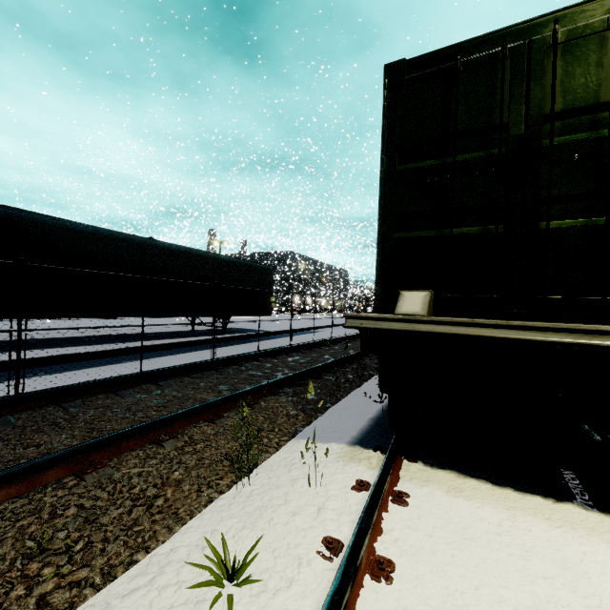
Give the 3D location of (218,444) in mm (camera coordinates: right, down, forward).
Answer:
(-932, 1508, 3295)

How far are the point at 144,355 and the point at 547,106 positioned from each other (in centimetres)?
1168

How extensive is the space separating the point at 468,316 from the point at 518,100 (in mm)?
1975

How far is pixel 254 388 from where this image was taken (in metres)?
4.72

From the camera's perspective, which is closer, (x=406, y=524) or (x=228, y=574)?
(x=228, y=574)

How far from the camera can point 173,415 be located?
3.44 meters

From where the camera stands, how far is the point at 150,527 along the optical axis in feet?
7.02

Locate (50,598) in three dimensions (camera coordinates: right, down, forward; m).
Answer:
(-1.35, 1.55, 1.62)

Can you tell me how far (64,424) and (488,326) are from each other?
15.1 feet

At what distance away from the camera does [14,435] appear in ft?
10.7

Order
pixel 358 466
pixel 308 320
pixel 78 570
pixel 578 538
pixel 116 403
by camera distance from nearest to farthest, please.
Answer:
pixel 78 570 < pixel 578 538 < pixel 358 466 < pixel 116 403 < pixel 308 320

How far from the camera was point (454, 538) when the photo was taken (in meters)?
1.99

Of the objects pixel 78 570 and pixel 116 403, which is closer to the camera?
pixel 78 570

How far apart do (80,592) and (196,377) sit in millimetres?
4390

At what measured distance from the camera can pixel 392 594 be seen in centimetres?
155

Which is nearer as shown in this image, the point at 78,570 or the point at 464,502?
the point at 78,570

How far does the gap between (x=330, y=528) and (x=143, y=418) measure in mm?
2901

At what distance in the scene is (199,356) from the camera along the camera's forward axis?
30.0 ft

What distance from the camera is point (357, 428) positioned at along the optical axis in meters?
3.73

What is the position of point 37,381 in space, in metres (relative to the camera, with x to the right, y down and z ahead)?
(-5.07, 1.46, 5.79)

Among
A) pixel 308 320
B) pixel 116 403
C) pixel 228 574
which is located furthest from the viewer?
pixel 308 320

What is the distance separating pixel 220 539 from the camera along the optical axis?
1.96 m

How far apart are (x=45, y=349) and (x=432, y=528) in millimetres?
10282
